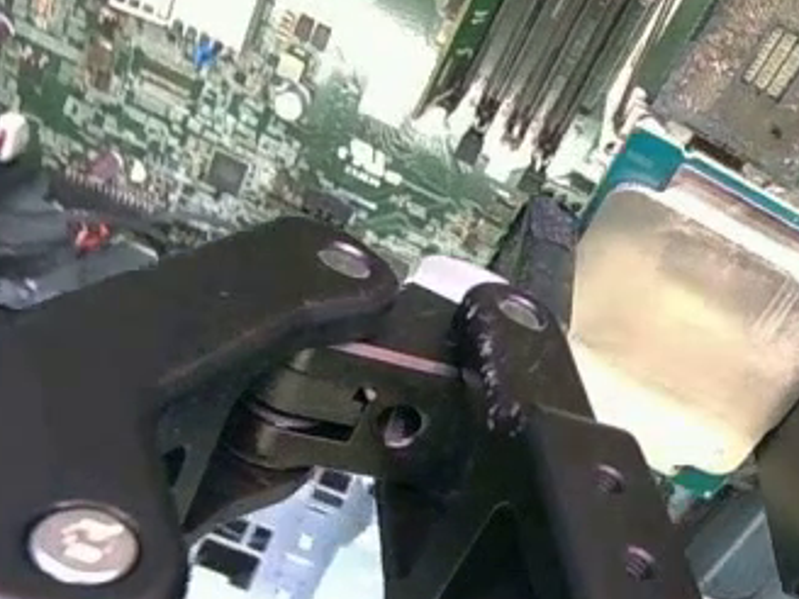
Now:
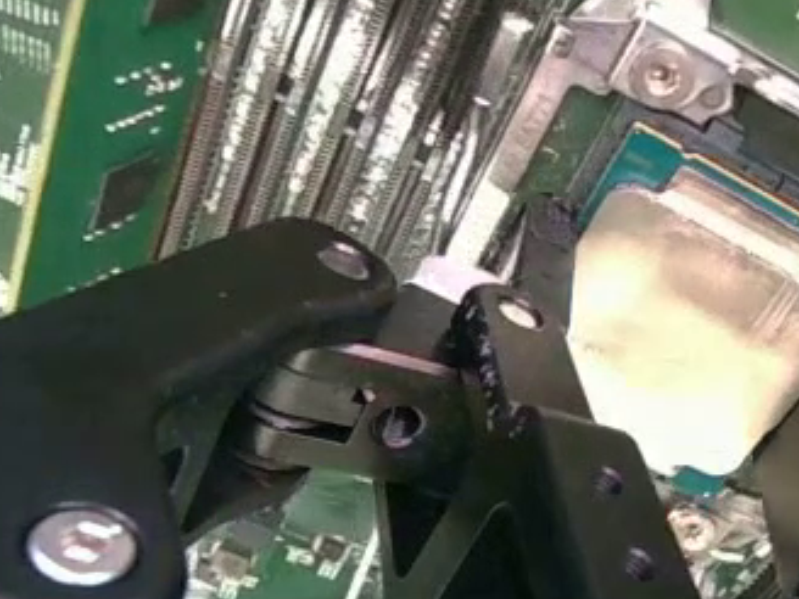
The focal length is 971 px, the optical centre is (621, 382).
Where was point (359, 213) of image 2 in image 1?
out of view
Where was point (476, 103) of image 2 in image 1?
out of view
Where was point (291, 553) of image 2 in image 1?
hidden
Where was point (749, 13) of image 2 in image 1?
out of view
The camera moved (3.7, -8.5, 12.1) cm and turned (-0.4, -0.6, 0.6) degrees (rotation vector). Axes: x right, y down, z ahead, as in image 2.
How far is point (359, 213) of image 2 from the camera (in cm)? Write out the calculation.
Match in image 1: out of view, so can't triangulate
Depth by eye ~ 14.5 cm
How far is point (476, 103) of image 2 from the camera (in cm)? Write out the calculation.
Match in image 1: out of view, so can't triangulate
Depth by eye ~ 13.5 cm
